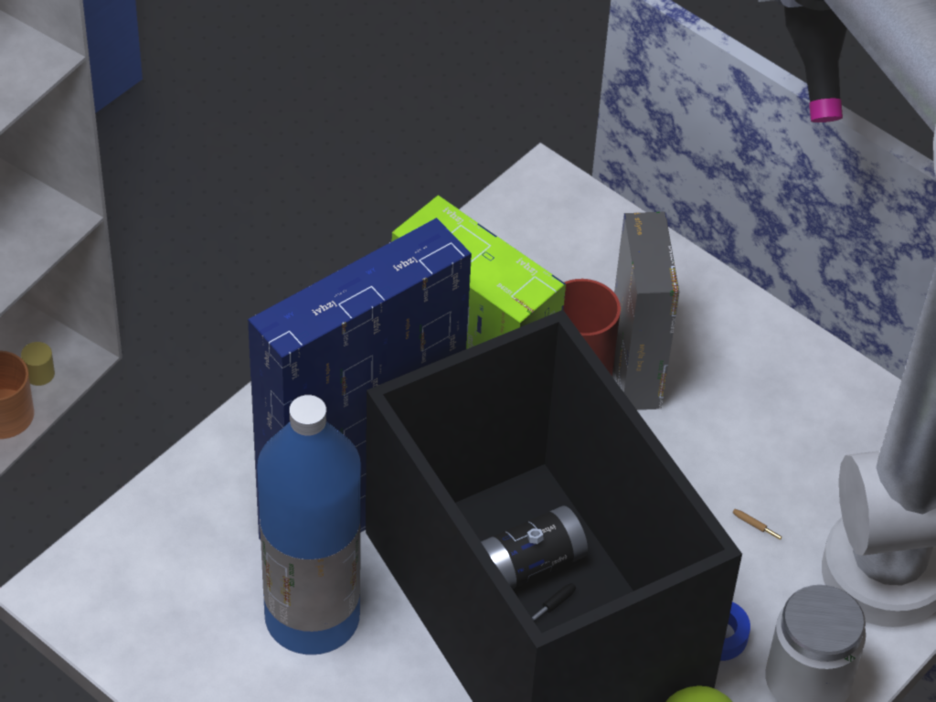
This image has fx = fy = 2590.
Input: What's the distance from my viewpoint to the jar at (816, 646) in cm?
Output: 226
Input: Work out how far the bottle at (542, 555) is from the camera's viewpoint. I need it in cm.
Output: 238
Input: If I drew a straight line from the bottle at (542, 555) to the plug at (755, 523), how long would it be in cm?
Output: 22
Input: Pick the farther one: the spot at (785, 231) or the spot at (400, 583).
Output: spot at (785, 231)
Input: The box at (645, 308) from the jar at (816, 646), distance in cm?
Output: 37
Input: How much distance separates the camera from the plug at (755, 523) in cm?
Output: 246
